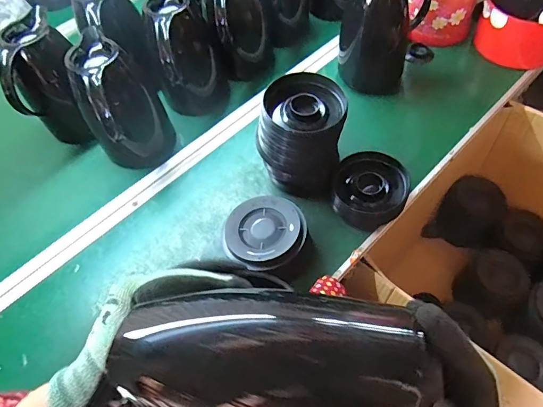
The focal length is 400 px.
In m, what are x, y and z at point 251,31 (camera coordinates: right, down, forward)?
(-0.039, -0.346, 0.813)

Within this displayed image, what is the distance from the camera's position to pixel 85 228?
68.6cm

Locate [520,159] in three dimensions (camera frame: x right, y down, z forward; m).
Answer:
(0.558, -0.100, 0.860)

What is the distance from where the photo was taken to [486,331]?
0.809 m

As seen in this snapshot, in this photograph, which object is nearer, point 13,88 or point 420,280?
point 13,88

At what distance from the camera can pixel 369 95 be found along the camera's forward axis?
0.788 m

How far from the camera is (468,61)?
913 mm

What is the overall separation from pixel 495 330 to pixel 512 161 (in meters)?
0.378

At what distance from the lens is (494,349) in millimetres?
793

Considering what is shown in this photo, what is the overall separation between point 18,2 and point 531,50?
1.157 metres

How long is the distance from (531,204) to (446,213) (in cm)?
19.3

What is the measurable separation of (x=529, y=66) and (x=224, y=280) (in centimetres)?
79.4

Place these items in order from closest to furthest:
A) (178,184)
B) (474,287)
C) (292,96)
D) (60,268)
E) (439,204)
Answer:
(292,96), (60,268), (178,184), (474,287), (439,204)

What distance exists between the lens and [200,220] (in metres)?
0.668

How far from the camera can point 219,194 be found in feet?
2.273

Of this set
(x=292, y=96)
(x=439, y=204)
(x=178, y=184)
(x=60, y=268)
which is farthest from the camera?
(x=439, y=204)

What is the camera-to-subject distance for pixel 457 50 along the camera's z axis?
3.022 feet

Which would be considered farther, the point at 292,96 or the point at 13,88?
the point at 13,88

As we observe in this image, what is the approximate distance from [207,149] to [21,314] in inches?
15.29

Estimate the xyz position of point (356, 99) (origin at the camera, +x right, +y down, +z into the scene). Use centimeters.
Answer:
(16.8, -20.5, 77.9)

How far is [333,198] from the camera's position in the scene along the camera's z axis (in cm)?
65.6

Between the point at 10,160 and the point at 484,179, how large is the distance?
1.049 metres

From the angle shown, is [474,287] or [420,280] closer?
[474,287]
